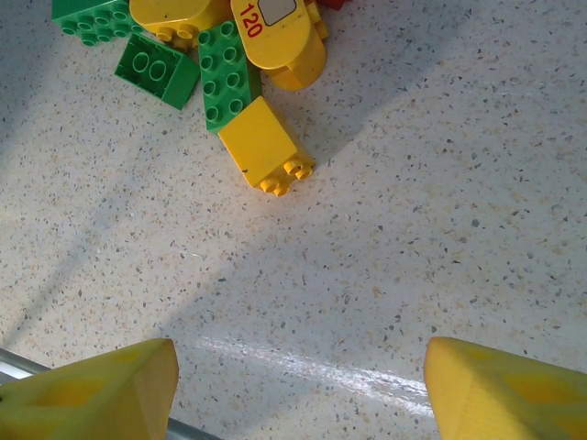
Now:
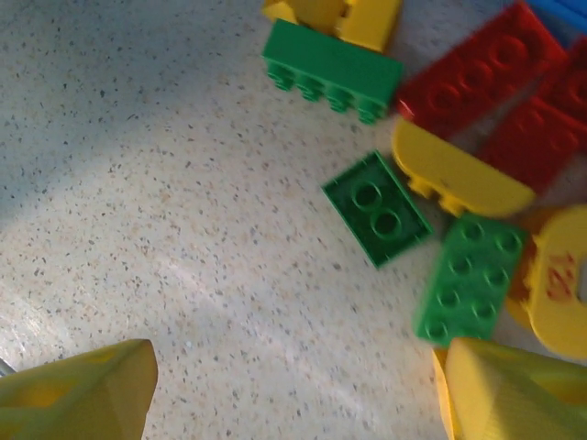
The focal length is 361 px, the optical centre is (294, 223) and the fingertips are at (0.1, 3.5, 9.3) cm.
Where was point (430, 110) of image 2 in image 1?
out of view
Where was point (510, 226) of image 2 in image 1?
[225, 20]
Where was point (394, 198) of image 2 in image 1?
[156, 52]
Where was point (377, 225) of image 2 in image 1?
[153, 75]
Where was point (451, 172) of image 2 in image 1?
[166, 7]
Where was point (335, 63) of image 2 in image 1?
out of view
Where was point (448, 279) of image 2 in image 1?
[206, 77]
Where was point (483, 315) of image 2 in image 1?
[237, 85]
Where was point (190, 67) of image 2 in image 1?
[44, 70]
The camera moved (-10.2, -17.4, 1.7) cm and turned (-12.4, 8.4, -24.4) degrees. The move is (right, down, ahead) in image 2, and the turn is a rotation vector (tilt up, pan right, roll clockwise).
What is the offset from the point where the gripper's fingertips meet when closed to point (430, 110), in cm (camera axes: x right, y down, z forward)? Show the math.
Match in image 1: out of view, so can't triangulate
Depth by eye ≈ 16.2 cm
Right of the camera = (x − centre x) × depth / focal length = (430 − 294) × 16.2 / 361 = 6.1 cm
Down from the camera = (y − centre y) × depth / focal length = (110 − 223) × 16.2 / 361 = -5.1 cm
From the fingertips = (right, down, depth) − fingertips = (6.1, -5.1, 16.2) − (0.1, 3.5, 9.3) = (6.0, -8.6, 6.9) cm
Between the fingers? no
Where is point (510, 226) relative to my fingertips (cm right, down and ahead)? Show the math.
Match in image 1: (225, 20)
Lens distortion: small
Without the rotation = (225, 20) rotated by (12.4, -8.4, 24.4) degrees = (281, -130)
Shift in y = -130 − 226 = -356 px
Pixels from centre = -130 − 223 = -353 px
Depth = (focal length × move down − pixels from centre × move ahead) / shift = (361 × (-17.4) − (-353) × 1.7) / (-356) = (-6281.4 − (-600.1)) / (-356) = -5681.3 / (-356) = 16.0 cm
Right of the camera = (x − centre x) × depth / focal length = (510 − 294) × 16.0 / 361 = 9.6 cm
Down from the camera = (y − centre y) × depth / focal length = (226 − 223) × 16.0 / 361 = 0.1 cm
From the fingertips = (right, down, depth) − fingertips = (9.6, 0.1, 16.0) − (0.1, 3.5, 9.3) = (9.5, -3.4, 6.7) cm
Between the fingers? no
